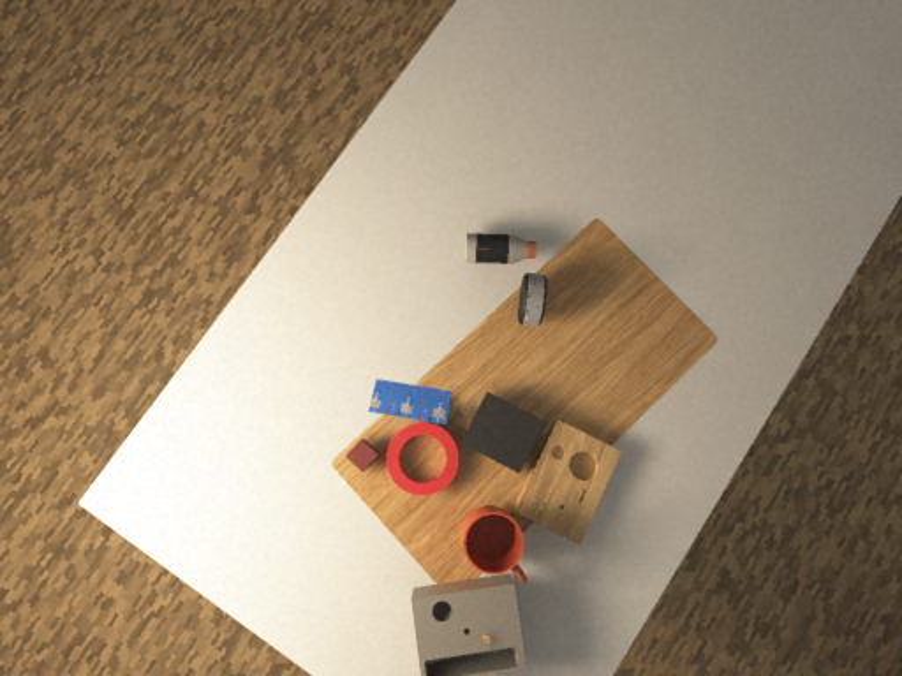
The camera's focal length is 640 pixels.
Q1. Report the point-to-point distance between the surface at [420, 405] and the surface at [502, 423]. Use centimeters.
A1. 13.7

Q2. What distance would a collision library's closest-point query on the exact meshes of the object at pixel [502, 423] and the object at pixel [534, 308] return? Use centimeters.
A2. 12.1

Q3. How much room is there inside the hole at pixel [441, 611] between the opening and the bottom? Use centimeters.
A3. 3.0

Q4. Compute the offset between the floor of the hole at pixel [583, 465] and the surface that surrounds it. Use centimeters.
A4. 1.5

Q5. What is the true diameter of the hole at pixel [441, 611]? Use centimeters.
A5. 2.9

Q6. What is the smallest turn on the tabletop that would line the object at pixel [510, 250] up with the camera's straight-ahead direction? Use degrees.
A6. 88

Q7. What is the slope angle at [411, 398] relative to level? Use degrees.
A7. 26

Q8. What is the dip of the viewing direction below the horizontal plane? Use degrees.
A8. 81

